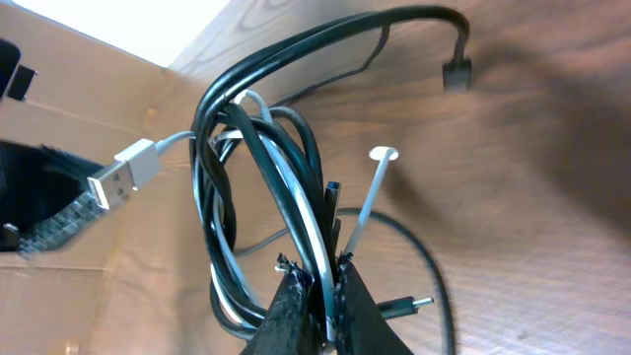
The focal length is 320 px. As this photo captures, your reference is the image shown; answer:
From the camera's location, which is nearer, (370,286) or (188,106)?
(370,286)

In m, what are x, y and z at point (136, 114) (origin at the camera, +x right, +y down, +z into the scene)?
(-0.502, -0.174, 0.906)

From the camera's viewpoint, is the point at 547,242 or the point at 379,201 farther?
the point at 379,201

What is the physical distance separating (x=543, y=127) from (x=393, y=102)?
10.8 cm

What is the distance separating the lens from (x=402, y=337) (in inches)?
8.01

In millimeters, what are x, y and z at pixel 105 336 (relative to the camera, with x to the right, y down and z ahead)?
(-481, 374, 736)

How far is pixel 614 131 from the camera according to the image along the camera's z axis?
0.491 feet

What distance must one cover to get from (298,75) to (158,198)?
46.8 cm

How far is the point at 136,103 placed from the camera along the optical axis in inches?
35.70

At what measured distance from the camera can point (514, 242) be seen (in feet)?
0.56

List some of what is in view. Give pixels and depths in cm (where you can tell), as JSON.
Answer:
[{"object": "black plug", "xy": [455, 72], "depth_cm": 21.9}, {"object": "cables", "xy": [222, 187]}, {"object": "white plug", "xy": [123, 170]}]

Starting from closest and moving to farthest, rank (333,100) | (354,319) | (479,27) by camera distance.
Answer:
(354,319) → (479,27) → (333,100)

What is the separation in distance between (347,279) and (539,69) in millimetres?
179

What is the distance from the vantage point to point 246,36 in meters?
0.52

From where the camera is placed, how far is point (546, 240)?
159 mm

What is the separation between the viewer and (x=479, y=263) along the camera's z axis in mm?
180

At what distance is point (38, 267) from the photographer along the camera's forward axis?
2.545 feet

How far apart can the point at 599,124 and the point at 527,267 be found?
0.257ft
